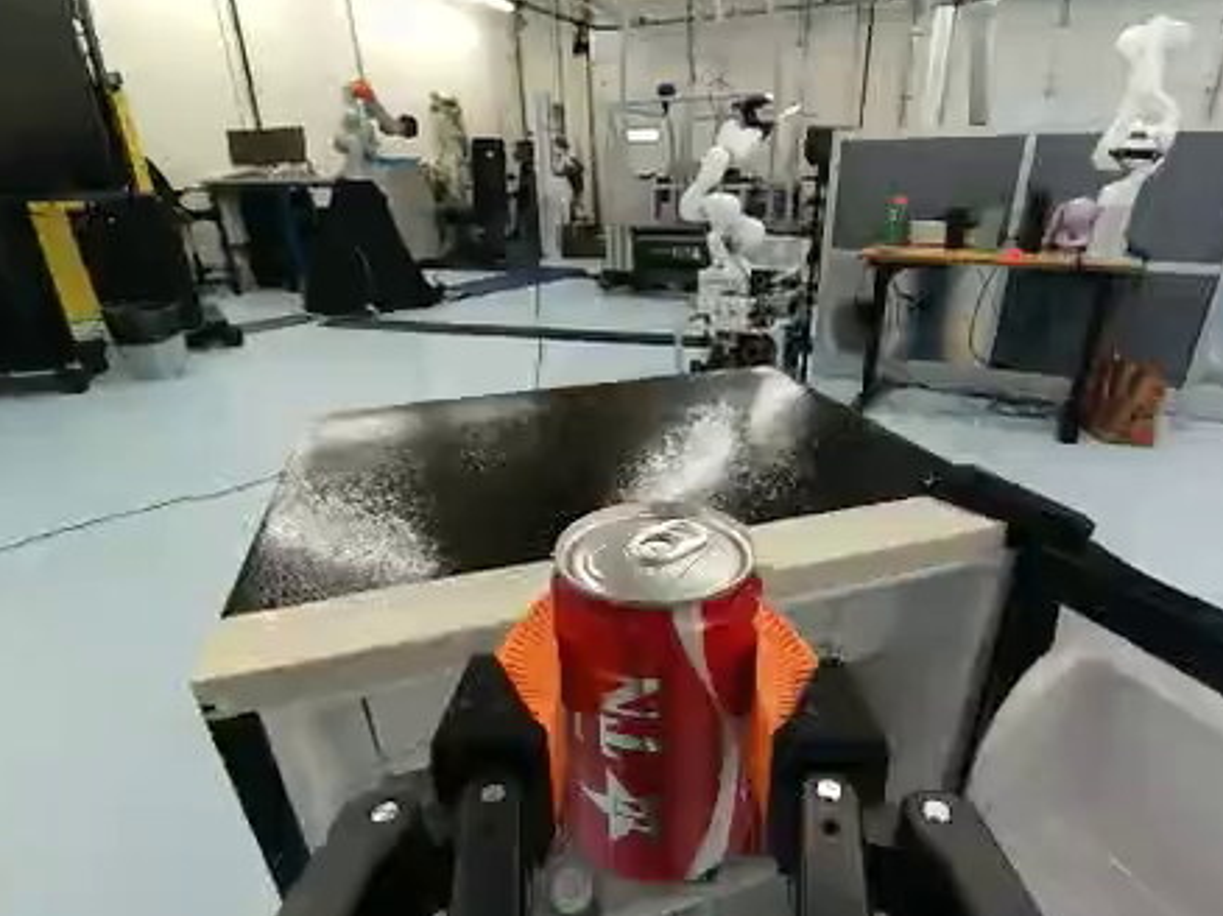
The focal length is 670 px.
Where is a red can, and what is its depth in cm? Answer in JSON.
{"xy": [635, 551], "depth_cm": 16.8}
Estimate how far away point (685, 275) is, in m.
5.98
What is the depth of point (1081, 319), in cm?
290.0
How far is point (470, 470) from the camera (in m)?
0.48
